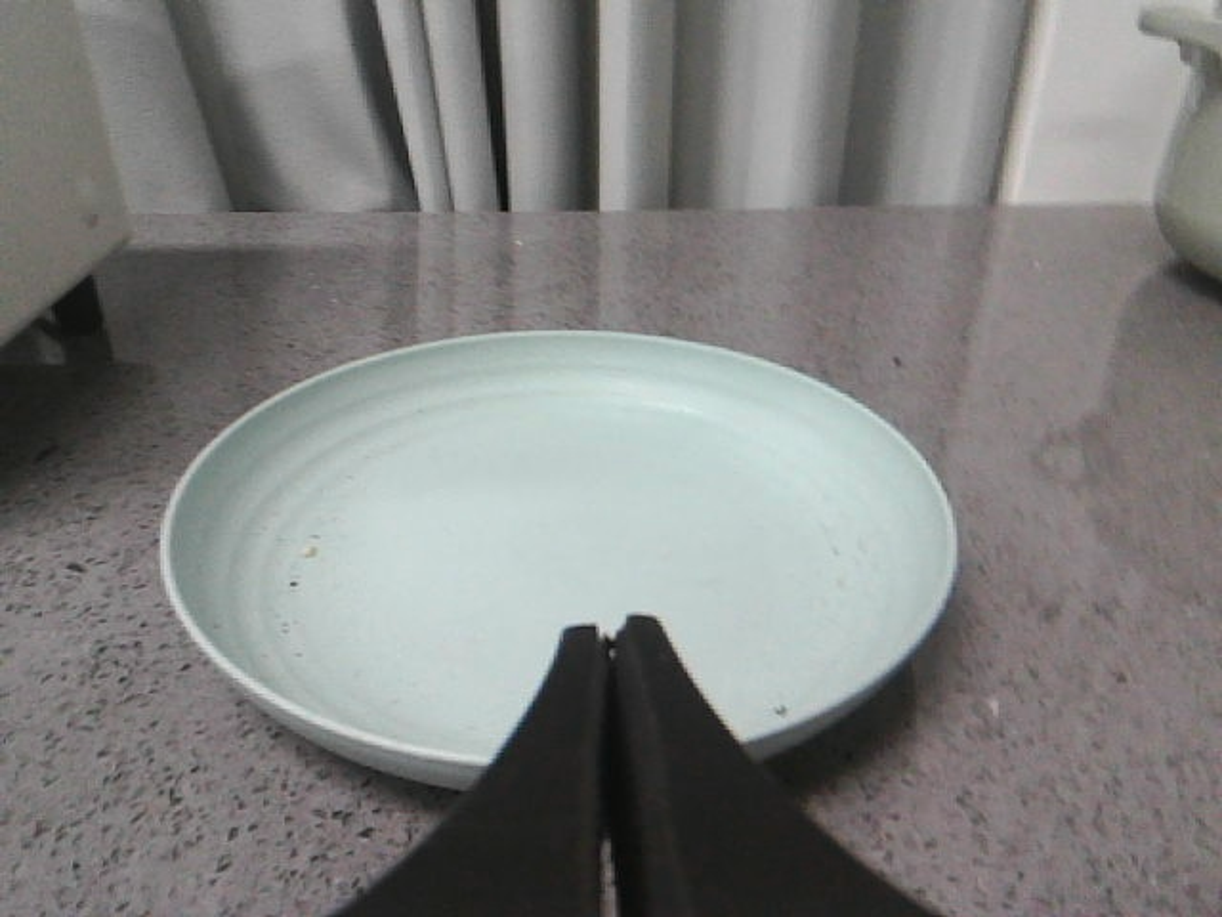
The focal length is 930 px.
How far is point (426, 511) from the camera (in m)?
0.28
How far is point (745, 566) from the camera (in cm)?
25.7
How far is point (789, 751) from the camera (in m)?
0.20
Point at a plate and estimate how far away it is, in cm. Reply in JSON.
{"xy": [388, 543], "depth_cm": 26.3}
